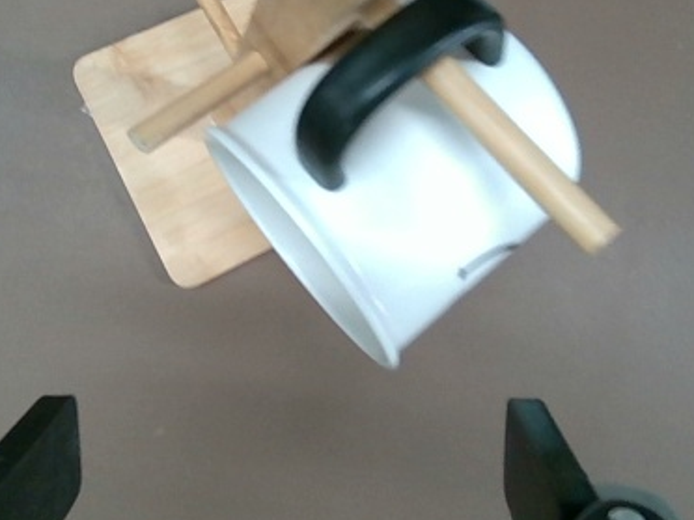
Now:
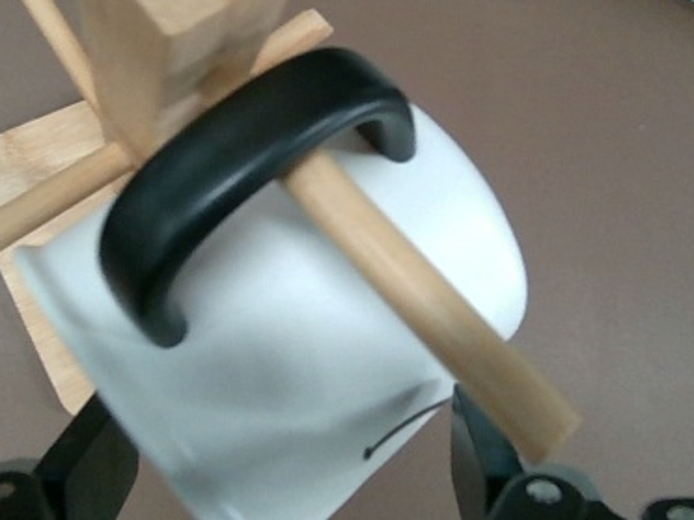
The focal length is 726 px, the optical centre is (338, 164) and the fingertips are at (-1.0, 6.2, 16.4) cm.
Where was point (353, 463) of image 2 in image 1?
[454, 279]
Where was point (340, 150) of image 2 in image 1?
[456, 56]
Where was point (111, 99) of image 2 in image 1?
[273, 18]
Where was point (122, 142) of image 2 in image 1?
[265, 51]
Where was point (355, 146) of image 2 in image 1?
[463, 54]
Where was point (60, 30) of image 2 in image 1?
out of view
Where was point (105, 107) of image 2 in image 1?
[260, 23]
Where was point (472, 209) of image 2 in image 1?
[543, 100]
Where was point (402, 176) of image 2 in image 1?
[494, 75]
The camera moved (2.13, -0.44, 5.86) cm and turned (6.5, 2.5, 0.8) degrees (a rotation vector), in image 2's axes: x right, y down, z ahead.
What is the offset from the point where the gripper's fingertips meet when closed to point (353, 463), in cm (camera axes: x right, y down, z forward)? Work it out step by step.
Same point in image 1: (454, 279)
Lens distortion: small
Corrected for the turn = (454, 279) rotated by (-6.5, -2.5, -0.8) degrees = (426, 363)
Shift in y = 363 − 463 = -100 px
Pixels from centre = 363 − 164 = 199 px
Depth = (focal length × move down − pixels from centre × move ahead) / shift = (726 × (-0.44) − 199 × 5.86) / (-100) = (-319.44 − 1166.14) / (-100) = -1485.58 / (-100) = 14.9 cm
Right of the camera = (x − centre x) × depth / focal length = (353 − 338) × 14.9 / 726 = 0.3 cm
Down from the camera = (y − centre y) × depth / focal length = (463 − 164) × 14.9 / 726 = 6.1 cm
Offset = (right, down, depth) − fingertips = (0.3, 6.1, 14.9) − (-1.0, 6.2, 16.4) = (1.3, -0.1, -1.5) cm
Would the fingertips close on that exact spot? yes
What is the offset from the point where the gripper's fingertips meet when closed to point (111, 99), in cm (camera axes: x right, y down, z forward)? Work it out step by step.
Same point in image 1: (273, 18)
Lens distortion: small
Corrected for the turn = (273, 18) rotated by (-6.5, -2.5, -0.8) degrees = (241, 103)
Shift in x = 241 − 111 = 130 px
Pixels from centre = 241 − 338 = -97 px
Depth = (focal length × move right − pixels from centre × move ahead) / shift = (726 × 2.13 − (-97) × 5.86) / 130 = (1546.38 − (-568.42)) / 130 = 2114.8 / 130 = 16.3 cm
Right of the camera = (x − centre x) × depth / focal length = (111 − 338) × 16.3 / 726 = -5.1 cm
Down from the camera = (y − centre y) × depth / focal length = (99 − 164) × 16.3 / 726 = -1.5 cm
Offset = (right, down, depth) − fingertips = (-5.1, -1.5, 16.3) − (-1.0, 6.2, 16.4) = (-4.1, -7.7, -0.1) cm
Would the fingertips close on that exact spot? no
